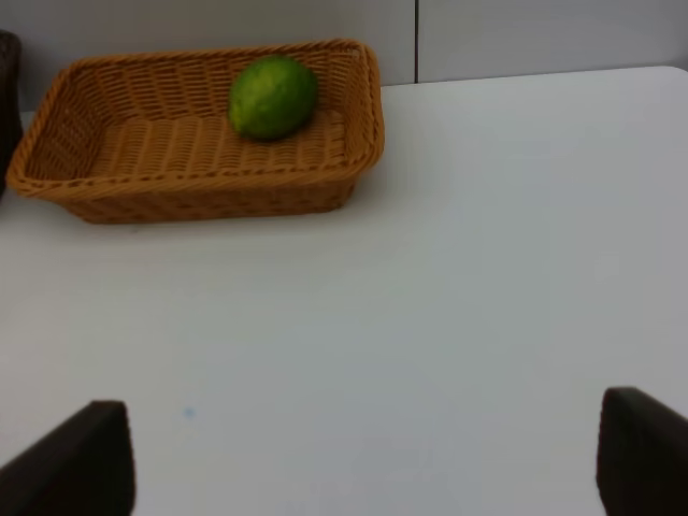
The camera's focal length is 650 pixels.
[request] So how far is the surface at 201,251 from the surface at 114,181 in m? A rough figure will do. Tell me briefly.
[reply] Roughly 0.08 m.
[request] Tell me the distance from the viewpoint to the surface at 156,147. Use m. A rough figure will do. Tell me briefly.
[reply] Around 0.62 m.
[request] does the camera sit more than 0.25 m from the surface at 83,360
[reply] yep
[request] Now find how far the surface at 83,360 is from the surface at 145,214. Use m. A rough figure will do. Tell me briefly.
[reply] Looks like 0.13 m.
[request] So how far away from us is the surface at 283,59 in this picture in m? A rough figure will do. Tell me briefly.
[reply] Maybe 0.59 m.
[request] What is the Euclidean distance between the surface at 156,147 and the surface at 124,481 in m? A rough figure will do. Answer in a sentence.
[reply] I'd say 0.54 m.
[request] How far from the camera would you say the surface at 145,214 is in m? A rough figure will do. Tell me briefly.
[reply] Roughly 0.53 m.
